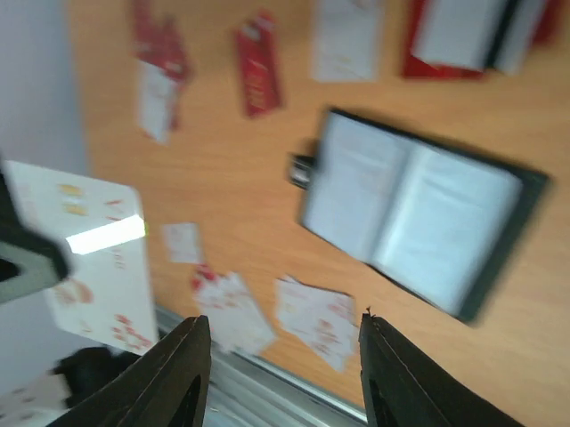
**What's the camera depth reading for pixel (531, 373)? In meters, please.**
0.208

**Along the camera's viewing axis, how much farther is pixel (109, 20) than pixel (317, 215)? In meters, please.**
0.227

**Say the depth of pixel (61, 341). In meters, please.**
0.722

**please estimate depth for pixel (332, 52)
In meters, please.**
0.264

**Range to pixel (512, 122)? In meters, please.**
0.193

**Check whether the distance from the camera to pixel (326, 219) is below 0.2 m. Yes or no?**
No

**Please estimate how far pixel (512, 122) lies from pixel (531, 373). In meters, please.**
0.149

